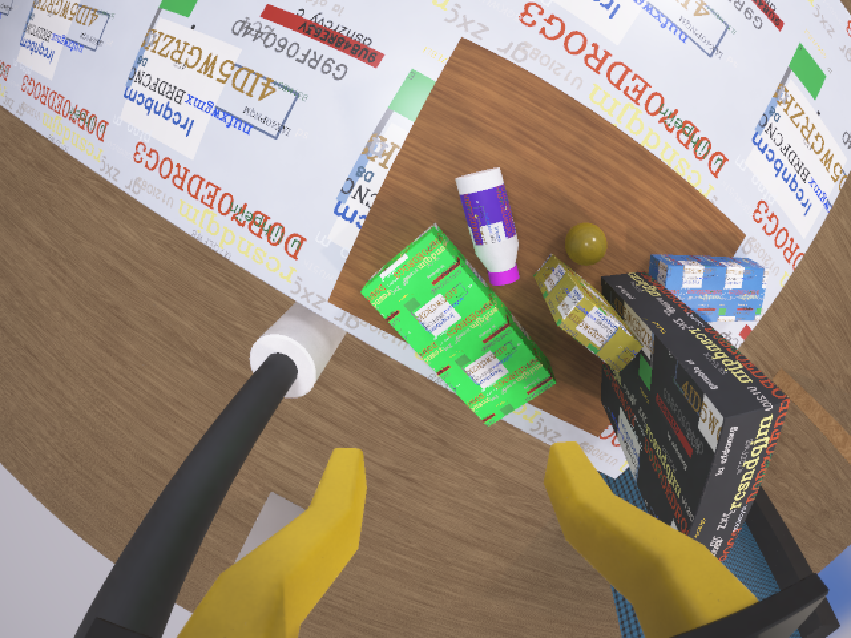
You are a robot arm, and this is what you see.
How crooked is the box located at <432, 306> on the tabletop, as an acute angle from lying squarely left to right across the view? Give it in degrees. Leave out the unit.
49
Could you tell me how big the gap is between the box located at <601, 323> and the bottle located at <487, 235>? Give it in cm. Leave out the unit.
1.9
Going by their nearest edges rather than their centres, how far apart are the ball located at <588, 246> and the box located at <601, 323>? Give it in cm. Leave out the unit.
0.9
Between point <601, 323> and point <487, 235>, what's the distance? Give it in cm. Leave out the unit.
13.3
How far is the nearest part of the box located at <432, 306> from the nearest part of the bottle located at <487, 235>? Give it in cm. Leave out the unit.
0.6
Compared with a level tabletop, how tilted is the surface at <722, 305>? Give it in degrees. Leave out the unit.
0
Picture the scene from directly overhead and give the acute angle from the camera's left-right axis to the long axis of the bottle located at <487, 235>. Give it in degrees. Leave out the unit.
74
